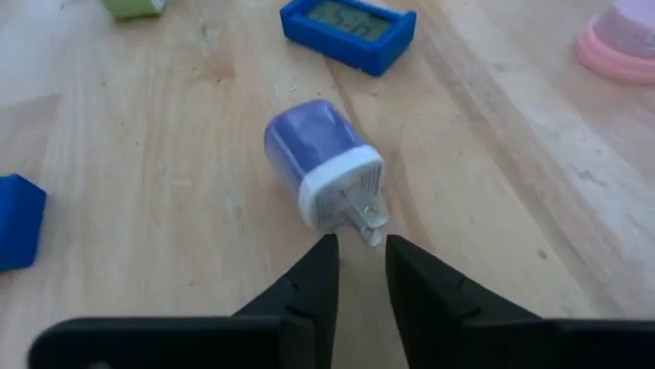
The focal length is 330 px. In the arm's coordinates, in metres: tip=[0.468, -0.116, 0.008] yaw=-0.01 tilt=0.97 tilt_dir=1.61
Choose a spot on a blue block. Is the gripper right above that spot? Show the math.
Blue block: pixel (22, 195)
Where the gripper would land: (360, 254)
Offset right in the picture ~ -0.129 m
Offset up in the picture ~ 0.024 m
Picture right, in the arm's axes = (cos(yaw), sin(yaw)) = (cos(-0.01), sin(-0.01)) = (1.000, -0.010)
Picture up, in the arm's axes = (-sin(yaw), cos(yaw)) = (0.010, 1.000)
Move = offset right * picture right + offset up * picture up = -0.129 * (1.000, -0.010) + 0.024 * (0.010, 1.000) = (-0.129, 0.025) m
Goal = tip + move = (0.468, -0.116) + (-0.129, 0.025) = (0.339, -0.091) m
Distance to move = sqrt((-0.129)**2 + 0.025**2) = 0.131 m
Lined up (within 0.02 m)? 0.131 >= 0.02, so no
